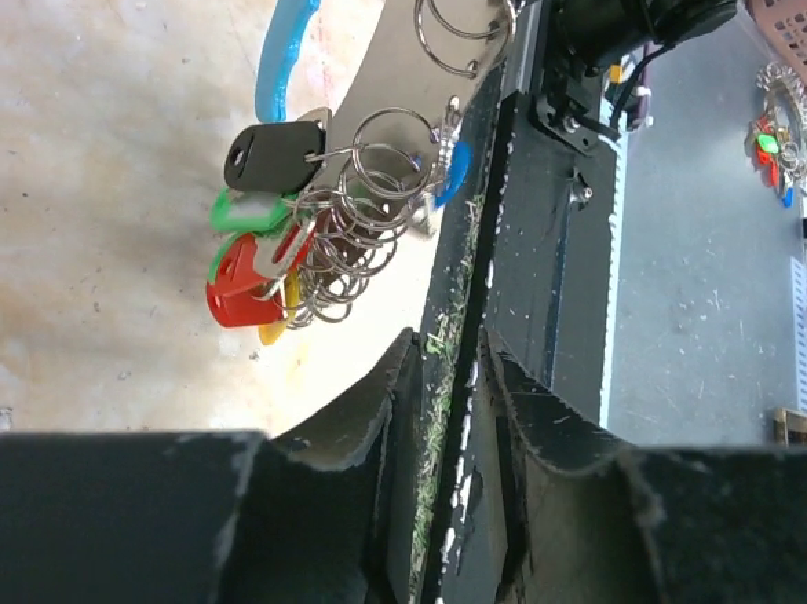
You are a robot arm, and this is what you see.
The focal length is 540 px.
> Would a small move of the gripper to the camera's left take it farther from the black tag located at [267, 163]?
no
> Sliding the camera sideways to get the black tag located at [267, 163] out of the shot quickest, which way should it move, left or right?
right
